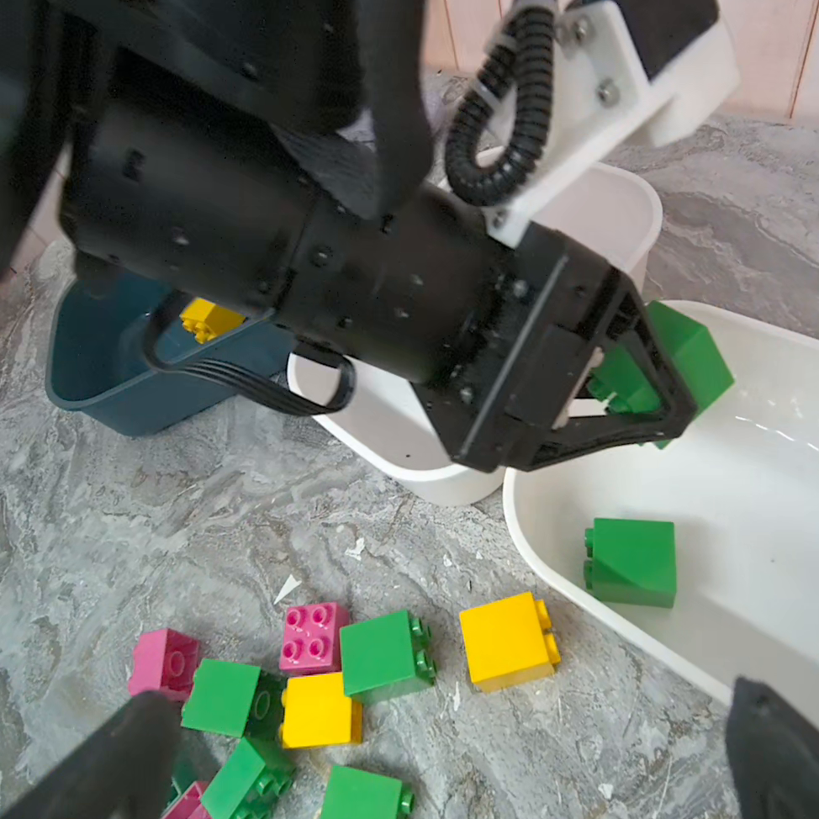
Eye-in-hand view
Question: After rotating the photo 90 degrees counterclockwise, is the green brick at (x=366, y=812) higher or lower than the yellow lego at (x=511, y=651)?
Answer: Lower

Question: Printed on a clear overhead transparency and flipped over, which side of the yellow lego at (x=511, y=651) would the green lego at (x=388, y=668) show up on, right or left?
Answer: Right

